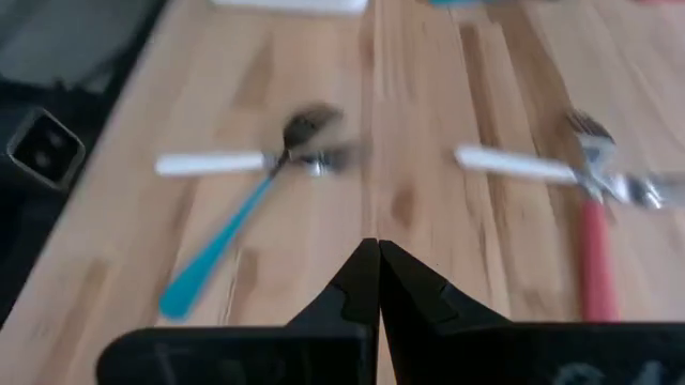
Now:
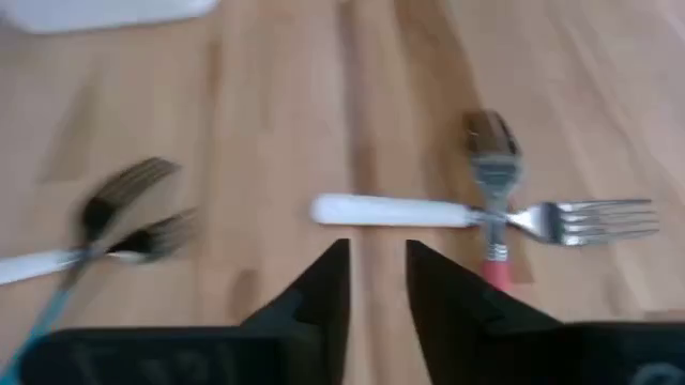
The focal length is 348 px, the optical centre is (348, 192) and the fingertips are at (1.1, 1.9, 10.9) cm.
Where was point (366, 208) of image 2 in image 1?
[498, 158]
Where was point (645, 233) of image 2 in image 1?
out of view
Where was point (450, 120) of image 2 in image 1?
[549, 113]
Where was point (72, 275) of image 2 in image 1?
[274, 171]
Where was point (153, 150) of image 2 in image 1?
[322, 95]
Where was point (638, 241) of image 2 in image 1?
out of view
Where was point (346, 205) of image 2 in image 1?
[480, 157]
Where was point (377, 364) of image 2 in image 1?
[508, 264]
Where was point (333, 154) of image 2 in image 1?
[465, 122]
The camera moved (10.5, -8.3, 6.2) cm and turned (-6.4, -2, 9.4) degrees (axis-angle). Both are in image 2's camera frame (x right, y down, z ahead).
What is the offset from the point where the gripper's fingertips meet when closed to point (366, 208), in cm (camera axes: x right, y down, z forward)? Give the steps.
Match in image 1: (498, 158)
Lens distortion: small
Corrected for the turn = (498, 158) rotated by (6.4, 2, -9.4) degrees = (505, 91)
Shift in x = 505 − 366 = 139 px
Pixels from centre = 505 − 348 = 157 px
Depth = (focal length × move right − pixels from centre × move ahead) ÷ shift = (348 × 10.5 − 157 × 6.2) ÷ 139 = (3654 − 973.4) ÷ 139 = 2680.6 ÷ 139 = 19.3 cm
Right of the camera = (x − centre x) × depth ÷ focal length = (366 − 348) × 19.3 ÷ 348 = 1.0 cm
Down from the camera = (y − centre y) × depth ÷ focal length = (208 − 192) × 19.3 ÷ 348 = 0.9 cm
Offset = (right, down, depth) − fingertips = (1.0, 0.9, 19.3) − (1.1, 1.9, 10.9) = (-0.1, -1.0, 8.4) cm
Between the fingers? no
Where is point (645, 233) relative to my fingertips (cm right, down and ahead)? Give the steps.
Match in image 1: out of view, so can't triangulate
Depth by eye ≈ 17.8 cm
Right of the camera ≈ 15.4 cm
Down from the camera ≈ 2.2 cm
Offset = (right, down, depth) − fingertips = (15.4, 2.2, 17.8) − (1.1, 1.9, 10.9) = (14.3, 0.3, 6.9) cm
Between the fingers? no
